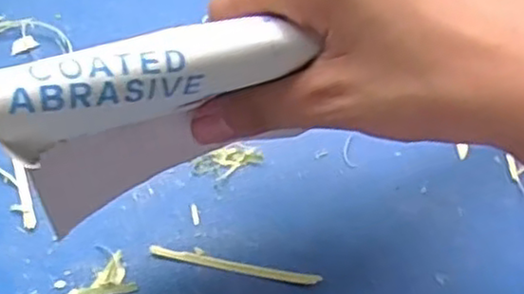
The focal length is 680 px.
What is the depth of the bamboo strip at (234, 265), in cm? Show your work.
Edges: (149, 249), (319, 283)
Physical size ~ 8.2 cm
Size in pixels = sqrt((319 - 149)**2 + (283 - 249)**2) = 173 px
Depth = focal length * physical size / size in pixels = 680 * 8.2 / 173 = 32.2 cm
